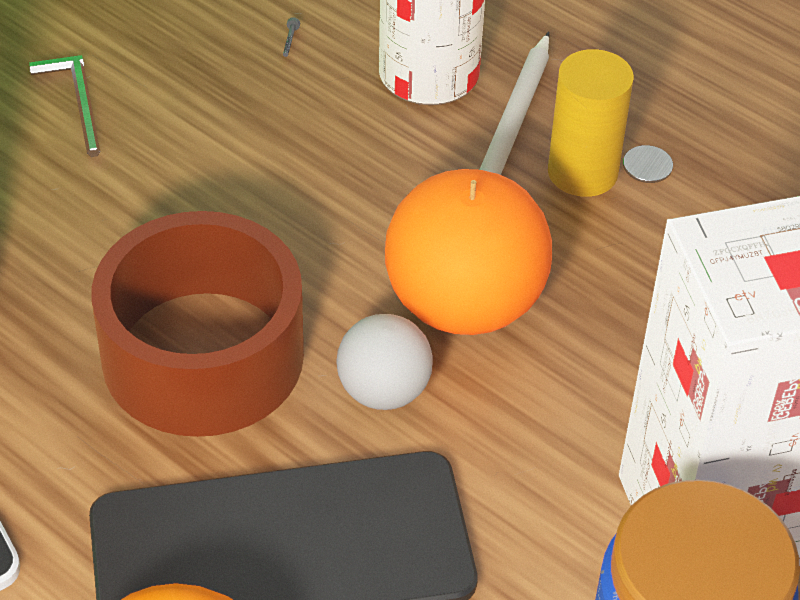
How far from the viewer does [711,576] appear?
2.137 feet

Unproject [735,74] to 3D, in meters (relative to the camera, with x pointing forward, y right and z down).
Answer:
(0.998, 0.178, -0.120)

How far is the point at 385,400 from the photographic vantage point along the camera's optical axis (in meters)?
0.823

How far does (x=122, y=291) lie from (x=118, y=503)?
0.104m

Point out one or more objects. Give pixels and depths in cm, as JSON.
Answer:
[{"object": "hex key", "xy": [80, 94], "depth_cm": 96.7}, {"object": "cylinder", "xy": [589, 122], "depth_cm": 89.8}]

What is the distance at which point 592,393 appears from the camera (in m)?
0.855

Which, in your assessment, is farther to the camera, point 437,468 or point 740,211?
point 437,468

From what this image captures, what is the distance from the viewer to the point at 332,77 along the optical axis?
0.989 m

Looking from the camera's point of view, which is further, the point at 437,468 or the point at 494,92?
the point at 494,92

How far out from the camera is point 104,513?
796 millimetres

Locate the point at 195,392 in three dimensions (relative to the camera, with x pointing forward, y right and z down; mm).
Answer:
(810, -88, 40)

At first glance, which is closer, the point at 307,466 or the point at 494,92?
the point at 307,466

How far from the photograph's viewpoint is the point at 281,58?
0.998 meters

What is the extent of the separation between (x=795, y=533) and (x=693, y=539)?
5.03 inches

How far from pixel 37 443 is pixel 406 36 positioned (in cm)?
27.8

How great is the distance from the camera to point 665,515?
0.668 metres

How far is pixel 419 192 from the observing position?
0.847 meters

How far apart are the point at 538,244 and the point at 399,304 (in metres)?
0.083
